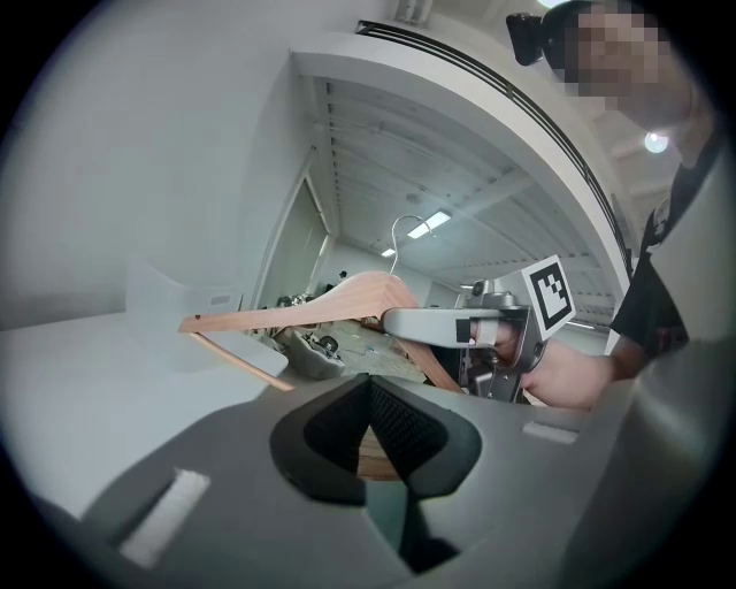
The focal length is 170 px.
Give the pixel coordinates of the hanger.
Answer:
(328, 303)

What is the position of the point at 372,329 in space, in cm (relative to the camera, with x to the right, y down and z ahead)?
(15.5, 119.5, 543.4)

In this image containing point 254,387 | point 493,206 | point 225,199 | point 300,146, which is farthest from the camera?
point 493,206

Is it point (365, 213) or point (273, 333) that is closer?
point (273, 333)

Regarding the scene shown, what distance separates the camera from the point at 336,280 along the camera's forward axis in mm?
4791

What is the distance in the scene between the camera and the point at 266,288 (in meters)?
2.35

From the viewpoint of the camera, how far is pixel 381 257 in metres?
4.78

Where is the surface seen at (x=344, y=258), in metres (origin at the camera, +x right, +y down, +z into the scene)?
(-0.638, -0.954, 4.792)

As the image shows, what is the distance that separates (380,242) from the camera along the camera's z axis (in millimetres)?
4713

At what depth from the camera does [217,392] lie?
1.025 feet

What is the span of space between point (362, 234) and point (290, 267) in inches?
93.78

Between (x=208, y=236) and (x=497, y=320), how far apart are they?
134.1 cm

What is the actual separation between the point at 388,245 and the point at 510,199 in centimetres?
322.0

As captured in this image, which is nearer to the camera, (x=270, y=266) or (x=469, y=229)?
(x=270, y=266)

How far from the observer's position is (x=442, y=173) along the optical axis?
169.4cm

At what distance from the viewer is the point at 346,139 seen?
5.345 feet

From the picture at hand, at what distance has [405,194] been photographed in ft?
8.00

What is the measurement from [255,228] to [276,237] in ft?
1.28
